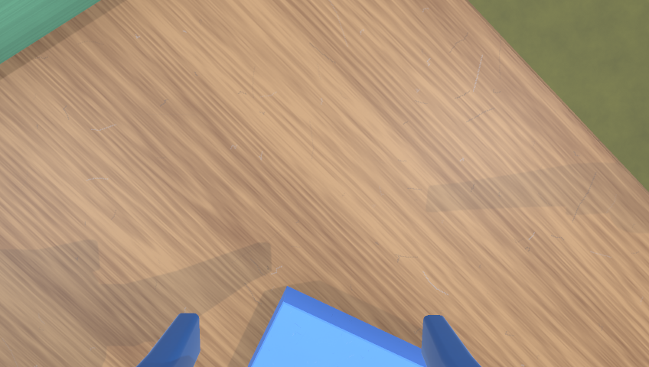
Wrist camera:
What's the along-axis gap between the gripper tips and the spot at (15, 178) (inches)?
5.3 inches
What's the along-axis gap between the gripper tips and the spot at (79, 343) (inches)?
5.0 inches
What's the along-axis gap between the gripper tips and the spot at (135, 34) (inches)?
5.5 inches
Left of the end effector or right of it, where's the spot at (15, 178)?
left
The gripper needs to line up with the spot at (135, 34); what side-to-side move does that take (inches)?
left 3.7 inches
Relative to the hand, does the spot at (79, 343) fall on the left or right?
left
